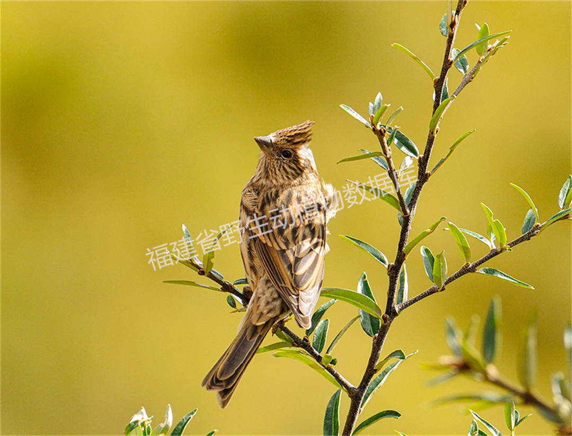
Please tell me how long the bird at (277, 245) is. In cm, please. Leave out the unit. 15.2
